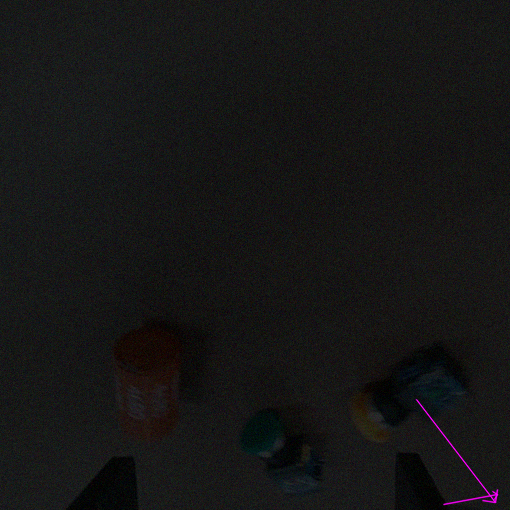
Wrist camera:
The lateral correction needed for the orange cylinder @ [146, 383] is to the left.
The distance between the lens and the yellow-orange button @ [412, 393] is 11.9 inches.
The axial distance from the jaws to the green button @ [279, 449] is 7.5 inches.
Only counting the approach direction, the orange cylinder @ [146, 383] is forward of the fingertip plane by 5.9 inches.
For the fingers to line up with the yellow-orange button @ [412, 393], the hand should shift 3.4 inches to the right.
